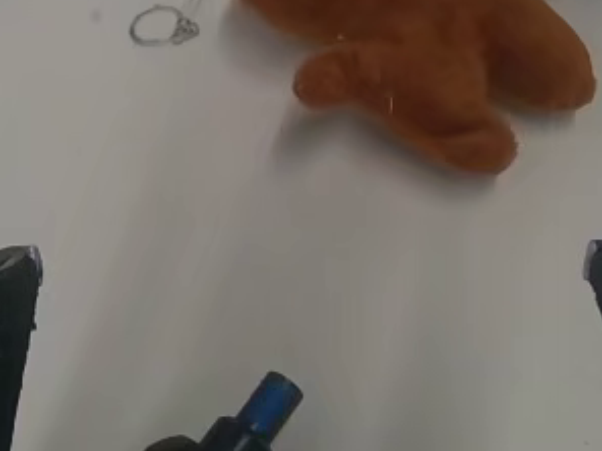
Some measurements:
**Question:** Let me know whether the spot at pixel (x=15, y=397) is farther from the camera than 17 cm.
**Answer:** no

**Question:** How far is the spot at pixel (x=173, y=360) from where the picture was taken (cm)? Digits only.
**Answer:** 21.5

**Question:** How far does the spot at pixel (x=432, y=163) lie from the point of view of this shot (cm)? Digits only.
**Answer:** 24.5

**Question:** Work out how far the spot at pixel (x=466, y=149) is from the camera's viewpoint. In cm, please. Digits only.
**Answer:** 23.1

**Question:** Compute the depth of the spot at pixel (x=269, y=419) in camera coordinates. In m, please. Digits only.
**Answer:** 0.183

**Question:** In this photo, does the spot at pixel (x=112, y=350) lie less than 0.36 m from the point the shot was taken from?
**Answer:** yes

